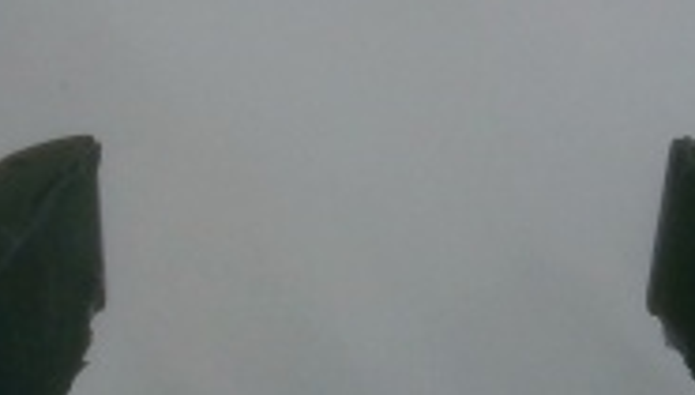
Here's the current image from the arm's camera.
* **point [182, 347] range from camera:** 20.6 cm
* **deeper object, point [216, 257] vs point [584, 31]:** point [584, 31]
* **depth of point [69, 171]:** 8.5 cm
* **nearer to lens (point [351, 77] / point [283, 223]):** point [283, 223]
